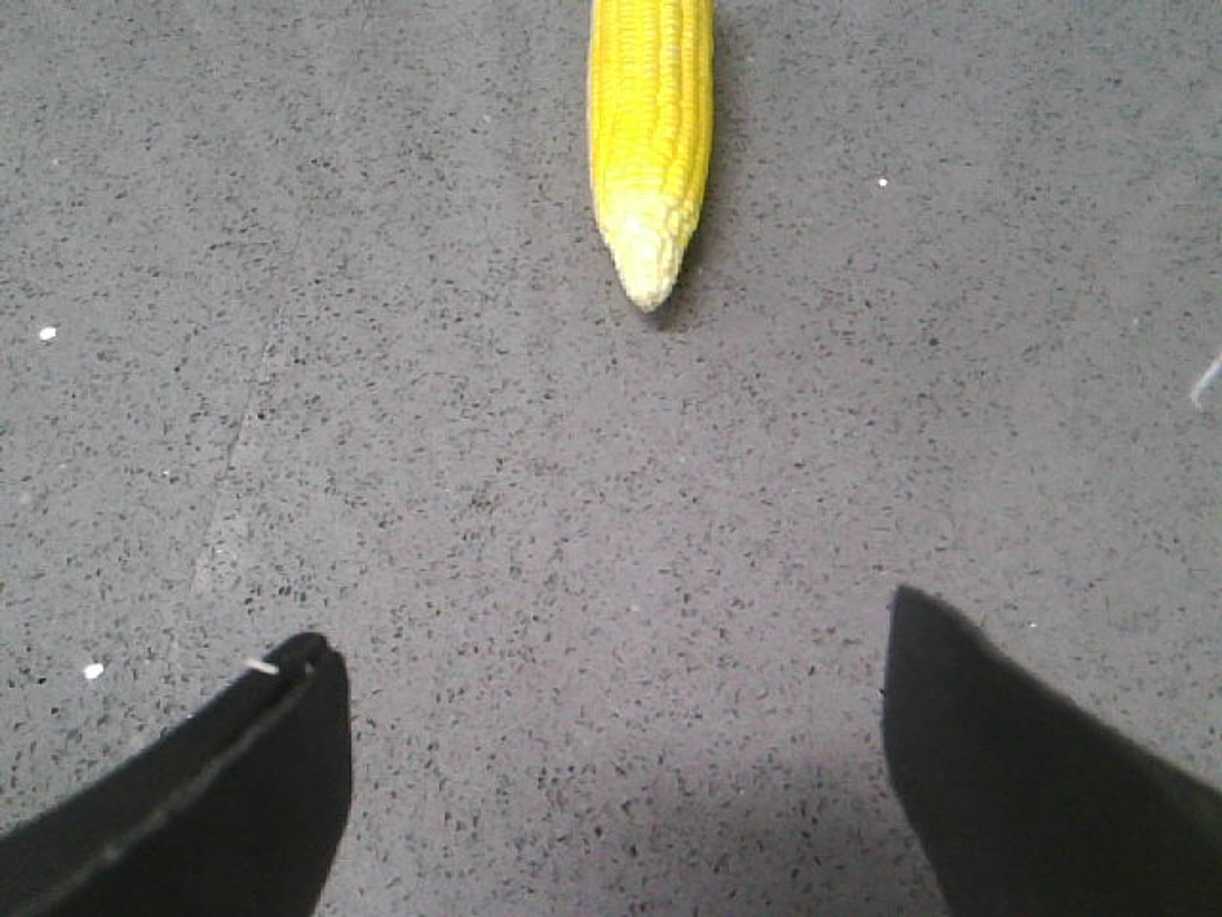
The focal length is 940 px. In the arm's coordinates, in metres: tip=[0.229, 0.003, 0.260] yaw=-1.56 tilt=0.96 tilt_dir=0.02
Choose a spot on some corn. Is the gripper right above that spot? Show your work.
Corn: at (652, 46)
Going straight down, the gripper lands at: (645, 898)
Error right in the image: about 0.013 m
Error up in the image: about 0.280 m
Image right, in the arm's axes = (cos(yaw), sin(yaw)) = (cos(-1.56), sin(-1.56)) = (0.011, -1.000)
Image up, in the arm's axes = (-sin(yaw), cos(yaw)) = (1.000, 0.011)
Move = error right * image right + error up * image up = 0.013 * (0.011, -1.000) + 0.280 * (1.000, 0.011) = (0.280, -0.010) m
Goal = tip + move = (0.229, 0.003) + (0.280, -0.010) = (0.509, -0.007) m
Distance to move = sqrt(0.280^2 + (-0.010)^2) = 0.280 m
Lined up (within 0.02 m)? 0.280 >= 0.02, so no
